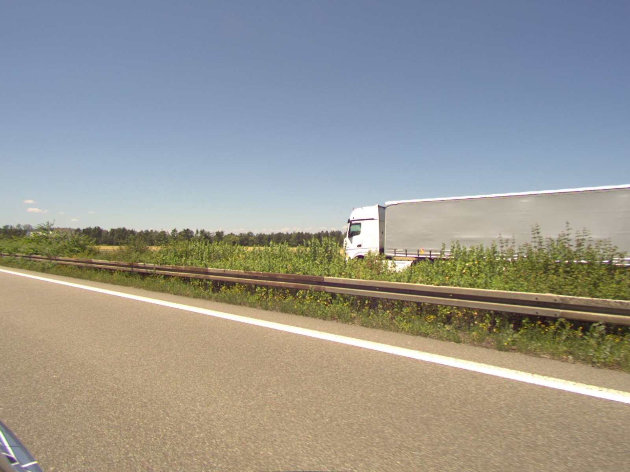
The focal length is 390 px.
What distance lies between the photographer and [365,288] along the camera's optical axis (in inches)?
285

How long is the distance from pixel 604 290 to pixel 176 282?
31.5 feet

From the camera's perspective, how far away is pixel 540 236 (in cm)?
671

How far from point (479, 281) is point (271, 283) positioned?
430cm

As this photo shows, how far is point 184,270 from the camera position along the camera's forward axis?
1106 cm

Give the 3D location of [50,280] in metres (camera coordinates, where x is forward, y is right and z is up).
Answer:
(15.04, -10.21, -1.66)

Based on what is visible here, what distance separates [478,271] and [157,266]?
9.51 metres

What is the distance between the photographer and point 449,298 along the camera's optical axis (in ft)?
20.1

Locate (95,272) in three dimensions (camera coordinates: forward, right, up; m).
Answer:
(15.58, -8.79, -1.42)

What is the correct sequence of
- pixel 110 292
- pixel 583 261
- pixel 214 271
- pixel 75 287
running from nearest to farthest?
pixel 583 261
pixel 214 271
pixel 110 292
pixel 75 287

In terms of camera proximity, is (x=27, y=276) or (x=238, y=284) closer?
(x=238, y=284)

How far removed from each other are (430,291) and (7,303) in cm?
980

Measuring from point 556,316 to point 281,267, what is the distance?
5.34 meters

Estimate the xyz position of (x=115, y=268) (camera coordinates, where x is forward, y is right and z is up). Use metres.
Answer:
(14.16, -7.24, -1.13)

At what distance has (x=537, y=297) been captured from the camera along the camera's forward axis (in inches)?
210

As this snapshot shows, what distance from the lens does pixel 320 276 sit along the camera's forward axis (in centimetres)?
850

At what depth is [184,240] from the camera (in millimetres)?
12934

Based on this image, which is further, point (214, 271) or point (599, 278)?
point (214, 271)

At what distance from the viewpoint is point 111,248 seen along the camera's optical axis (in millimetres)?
16213

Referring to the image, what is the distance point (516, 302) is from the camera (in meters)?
5.60

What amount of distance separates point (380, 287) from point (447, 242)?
5.99 feet

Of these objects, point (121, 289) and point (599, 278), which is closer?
point (599, 278)

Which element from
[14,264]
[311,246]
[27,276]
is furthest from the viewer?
[14,264]
